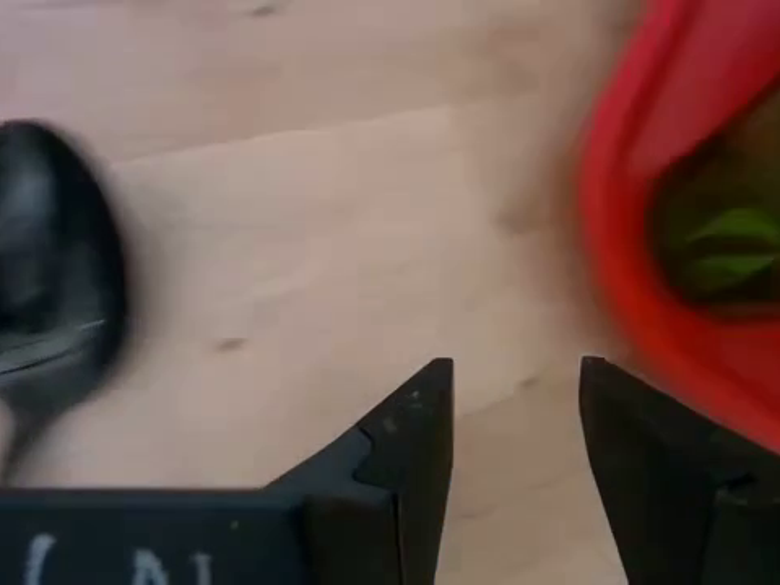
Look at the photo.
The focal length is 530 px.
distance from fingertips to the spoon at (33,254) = 105 millimetres.
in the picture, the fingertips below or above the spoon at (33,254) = Below.
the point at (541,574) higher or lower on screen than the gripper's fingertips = Lower.
